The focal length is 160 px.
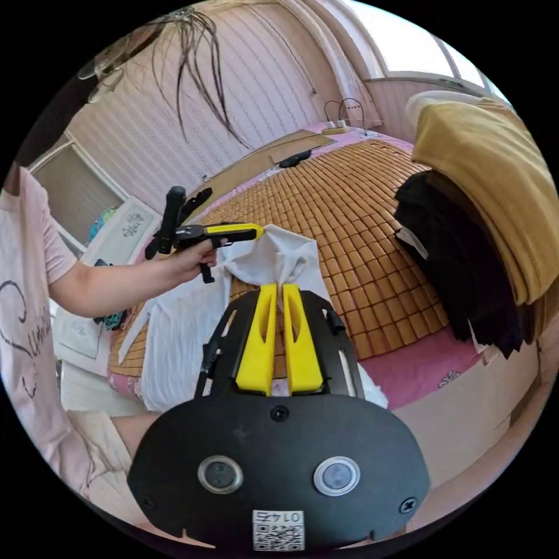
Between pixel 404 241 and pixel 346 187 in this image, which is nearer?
pixel 404 241

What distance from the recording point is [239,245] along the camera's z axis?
17.71 inches

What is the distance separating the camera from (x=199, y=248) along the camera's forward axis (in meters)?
0.254

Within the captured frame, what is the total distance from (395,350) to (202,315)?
1.292 ft

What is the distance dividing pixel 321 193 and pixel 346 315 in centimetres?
36.7

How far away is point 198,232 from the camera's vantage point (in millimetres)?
248

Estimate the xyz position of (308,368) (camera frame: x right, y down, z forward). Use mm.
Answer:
(12, 35, 63)

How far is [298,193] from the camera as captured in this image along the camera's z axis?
47.6 cm

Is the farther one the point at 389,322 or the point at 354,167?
the point at 354,167

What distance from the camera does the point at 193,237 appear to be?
0.783 ft

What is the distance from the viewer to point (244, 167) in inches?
38.63

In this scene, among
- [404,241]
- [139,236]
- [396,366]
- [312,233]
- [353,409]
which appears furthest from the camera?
[139,236]

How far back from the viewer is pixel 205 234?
250 millimetres

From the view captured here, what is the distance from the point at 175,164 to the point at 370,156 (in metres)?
1.758

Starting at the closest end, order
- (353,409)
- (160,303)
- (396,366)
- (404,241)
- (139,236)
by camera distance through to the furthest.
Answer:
(353,409)
(396,366)
(404,241)
(160,303)
(139,236)

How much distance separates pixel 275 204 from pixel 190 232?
0.341 m

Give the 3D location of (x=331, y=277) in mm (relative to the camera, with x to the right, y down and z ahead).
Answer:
(91, -15, 284)

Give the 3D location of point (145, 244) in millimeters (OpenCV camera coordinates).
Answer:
(-1323, -409, 1258)

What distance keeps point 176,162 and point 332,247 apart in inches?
72.87

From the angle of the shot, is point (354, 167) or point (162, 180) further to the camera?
point (162, 180)

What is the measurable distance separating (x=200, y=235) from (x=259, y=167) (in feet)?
2.815

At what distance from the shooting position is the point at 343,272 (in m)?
0.276

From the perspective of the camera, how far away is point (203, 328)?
345 mm
